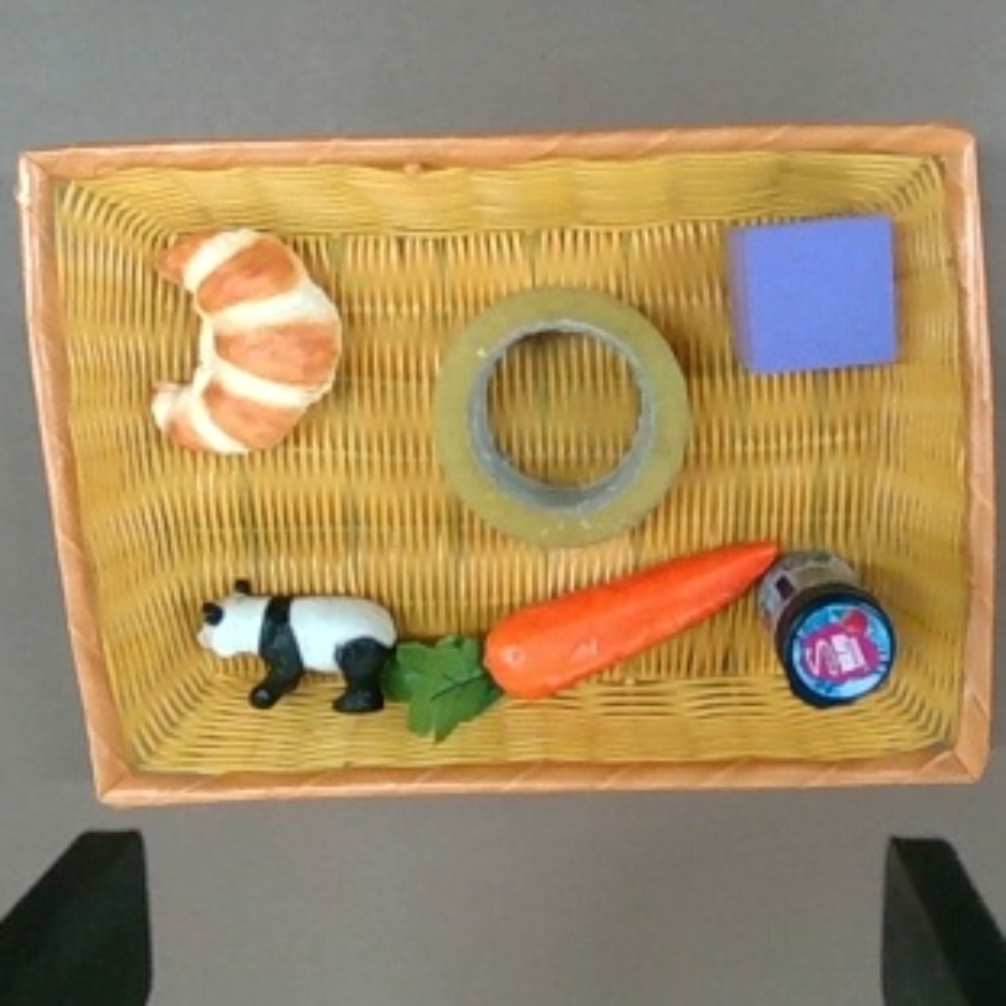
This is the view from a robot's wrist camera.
How much jaw opening does the tape @ [530, 507] require? Roughly is fine.
About 108 mm

how long the basket @ [865, 465] is? Roughly is fine.
About 396 mm

Is the width of the basket @ [865, 465] above 700 mm? True or false?
False

Distance between the tape @ [530, 507] and the basket @ [865, 465] please
Roughly is fine.
About 160 mm

the depth at the tape @ [530, 507]? Roughly is fine.
About 548 mm

camera to the basket @ [865, 465] distance pls
Roughly is fine.
About 585 mm

